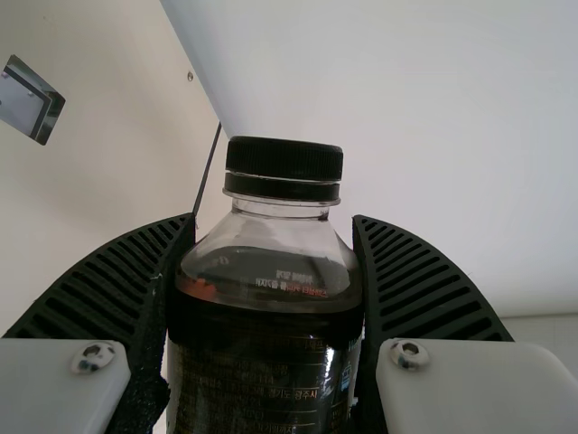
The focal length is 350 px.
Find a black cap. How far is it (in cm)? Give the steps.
Position in the image: (293, 163)
Endpoints: (280, 199), (286, 140)
Size in pixels = sqrt((286 - 280)^2 + (199 - 140)^2) = 59 px
True size: about 1.7 cm
Distance from the camera = focal length * true size / size in pixels = 350 * 1.7 / 59 = 10.1 cm
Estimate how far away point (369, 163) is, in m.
0.700
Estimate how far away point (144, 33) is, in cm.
43.1
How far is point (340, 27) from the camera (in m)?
0.478
